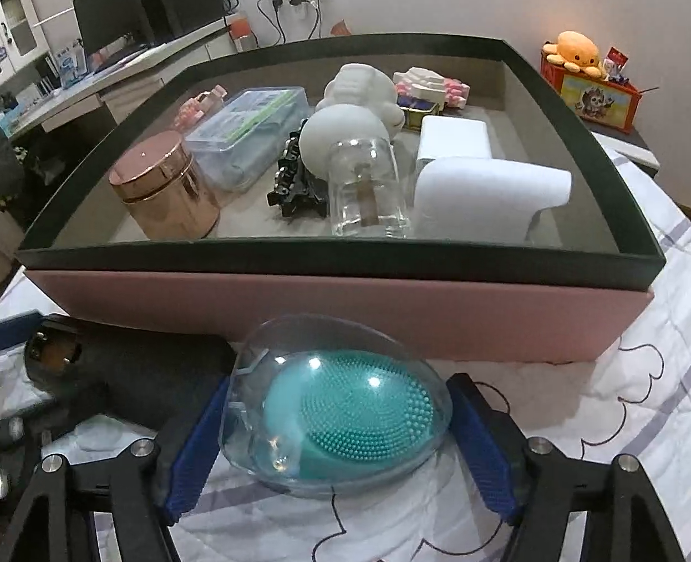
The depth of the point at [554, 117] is 13.9 cm.
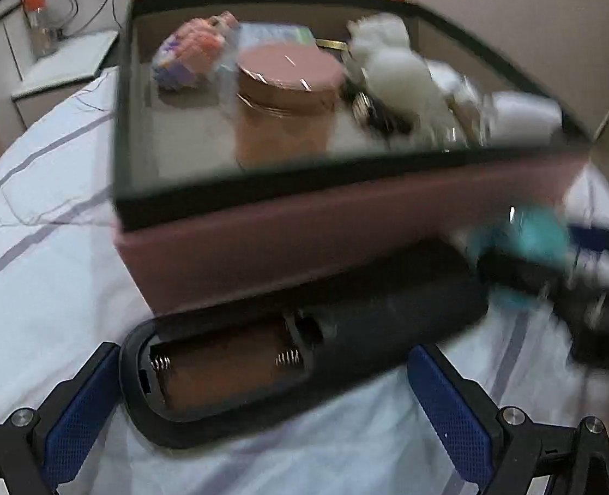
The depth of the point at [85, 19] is 82.4 cm.
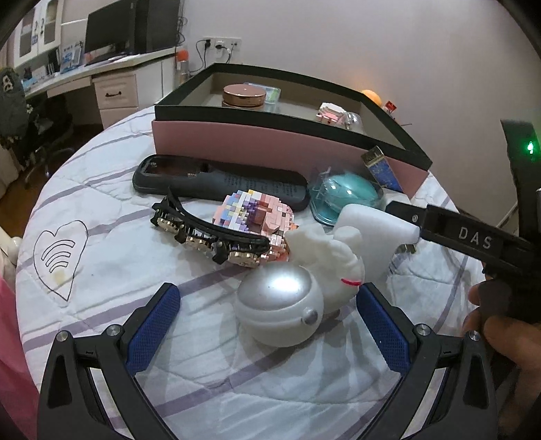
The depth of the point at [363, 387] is 8.7 cm.
